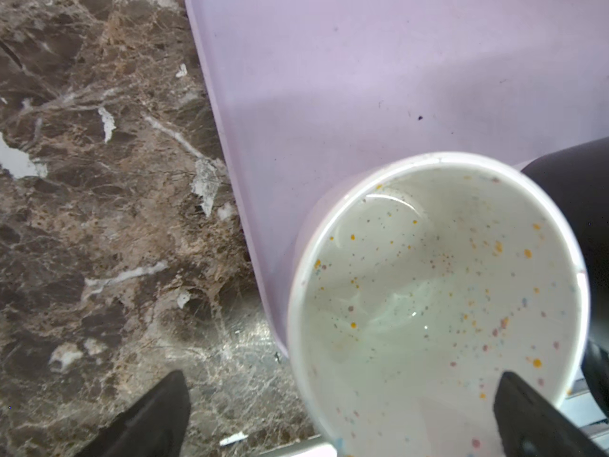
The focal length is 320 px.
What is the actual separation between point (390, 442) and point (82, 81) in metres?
0.20

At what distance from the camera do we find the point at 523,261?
10.2 centimetres

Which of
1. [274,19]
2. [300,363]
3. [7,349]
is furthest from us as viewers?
[7,349]

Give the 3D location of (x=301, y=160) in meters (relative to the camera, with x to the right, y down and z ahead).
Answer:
(-0.001, -0.035, 0.174)

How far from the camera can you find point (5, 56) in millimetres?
171

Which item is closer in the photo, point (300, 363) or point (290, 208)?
point (300, 363)

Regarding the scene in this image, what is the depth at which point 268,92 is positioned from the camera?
170 millimetres

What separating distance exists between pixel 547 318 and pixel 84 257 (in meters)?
0.21

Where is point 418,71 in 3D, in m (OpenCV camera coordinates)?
(0.065, -0.083, 0.170)

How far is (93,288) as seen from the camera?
0.18 meters

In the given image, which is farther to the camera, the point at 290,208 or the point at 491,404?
the point at 290,208

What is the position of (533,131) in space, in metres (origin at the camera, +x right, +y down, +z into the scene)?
(0.137, -0.054, 0.174)

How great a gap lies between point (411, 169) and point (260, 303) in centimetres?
12.6

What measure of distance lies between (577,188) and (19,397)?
10.85 inches

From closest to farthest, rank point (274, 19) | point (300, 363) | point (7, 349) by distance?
1. point (300, 363)
2. point (274, 19)
3. point (7, 349)

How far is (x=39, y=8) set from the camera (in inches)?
6.64

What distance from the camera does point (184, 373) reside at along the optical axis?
0.19 meters

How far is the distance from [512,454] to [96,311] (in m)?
0.19

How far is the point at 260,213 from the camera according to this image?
176 millimetres

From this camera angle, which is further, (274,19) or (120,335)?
(120,335)

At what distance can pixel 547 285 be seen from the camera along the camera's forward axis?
9.4 centimetres

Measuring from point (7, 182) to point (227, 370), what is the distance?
14.4 centimetres

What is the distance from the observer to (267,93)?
0.17 m
